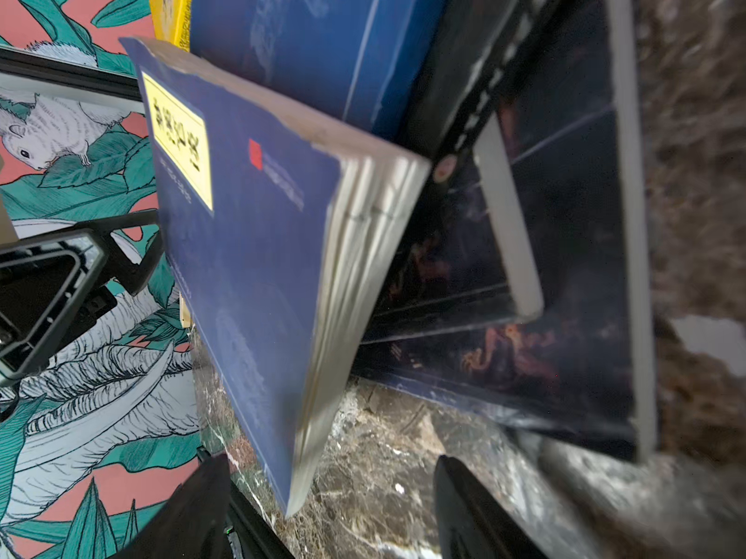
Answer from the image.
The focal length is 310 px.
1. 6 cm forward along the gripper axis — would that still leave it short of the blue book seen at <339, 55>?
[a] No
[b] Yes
a
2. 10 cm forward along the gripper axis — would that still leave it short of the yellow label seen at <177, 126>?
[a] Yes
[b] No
b
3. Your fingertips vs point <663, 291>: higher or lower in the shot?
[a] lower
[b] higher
a
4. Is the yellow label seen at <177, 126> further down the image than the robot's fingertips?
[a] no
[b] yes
a
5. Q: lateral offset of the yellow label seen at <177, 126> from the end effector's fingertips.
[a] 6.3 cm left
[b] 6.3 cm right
a
